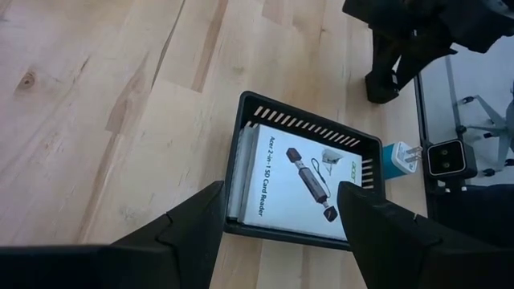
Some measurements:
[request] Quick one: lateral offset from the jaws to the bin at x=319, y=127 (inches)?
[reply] 1.8 inches to the right
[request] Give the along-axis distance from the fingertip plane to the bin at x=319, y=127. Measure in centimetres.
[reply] 13.7 centimetres
